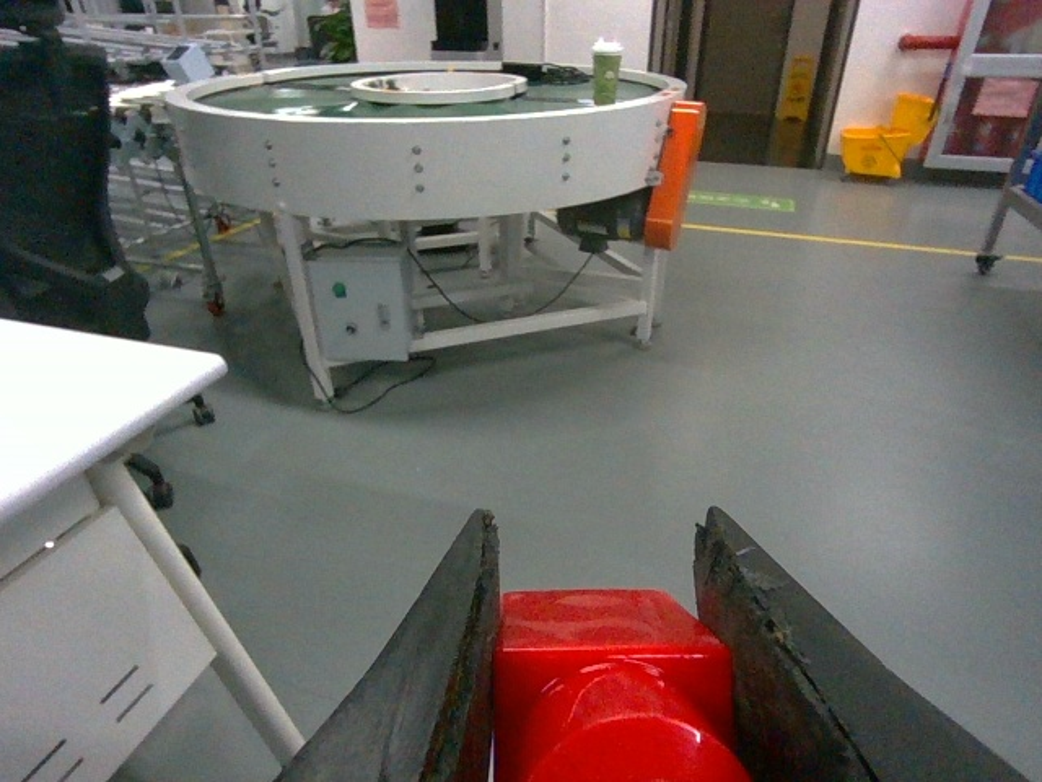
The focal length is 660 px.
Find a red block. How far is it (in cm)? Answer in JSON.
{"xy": [611, 675], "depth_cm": 7.7}
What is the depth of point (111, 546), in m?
0.74
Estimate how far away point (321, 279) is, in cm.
178.0
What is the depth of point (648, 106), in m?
1.80
